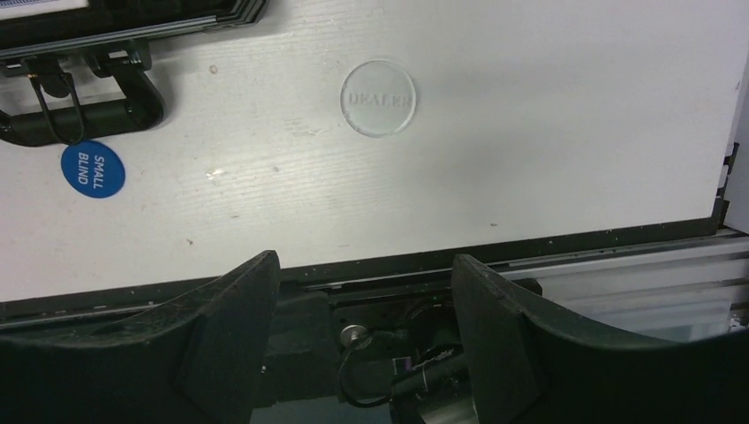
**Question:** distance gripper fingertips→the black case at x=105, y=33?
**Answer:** About 0.226 meters.

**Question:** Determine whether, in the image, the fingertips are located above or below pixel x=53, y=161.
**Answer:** Below.

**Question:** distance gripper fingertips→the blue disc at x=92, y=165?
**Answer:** About 0.287 meters.

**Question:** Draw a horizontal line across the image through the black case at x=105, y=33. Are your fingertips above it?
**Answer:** No.

